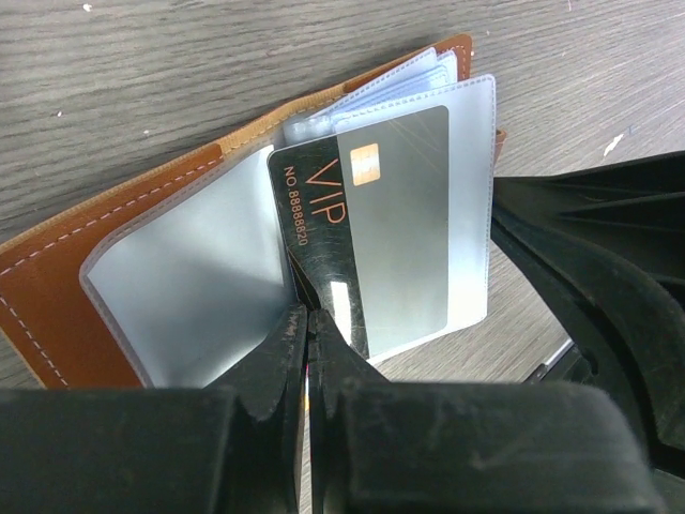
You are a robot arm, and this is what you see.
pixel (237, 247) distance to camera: 12 cm
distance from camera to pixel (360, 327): 16 cm
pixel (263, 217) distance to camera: 12 cm
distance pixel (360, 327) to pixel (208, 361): 5 cm
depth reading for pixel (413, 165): 14 cm
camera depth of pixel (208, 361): 13 cm
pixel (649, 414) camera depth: 12 cm
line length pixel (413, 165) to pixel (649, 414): 9 cm
